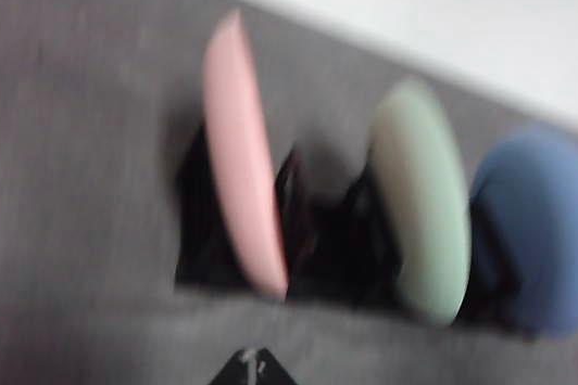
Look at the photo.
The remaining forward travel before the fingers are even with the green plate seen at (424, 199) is 21.2 centimetres.
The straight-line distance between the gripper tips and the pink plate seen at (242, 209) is 17.2 centimetres.
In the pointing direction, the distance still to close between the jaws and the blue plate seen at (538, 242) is 28.3 centimetres.
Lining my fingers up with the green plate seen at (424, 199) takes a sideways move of 11.2 centimetres right.
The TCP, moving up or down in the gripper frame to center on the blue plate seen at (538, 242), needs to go 6.9 centimetres down.
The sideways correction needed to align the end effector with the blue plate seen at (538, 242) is 23.6 centimetres right.
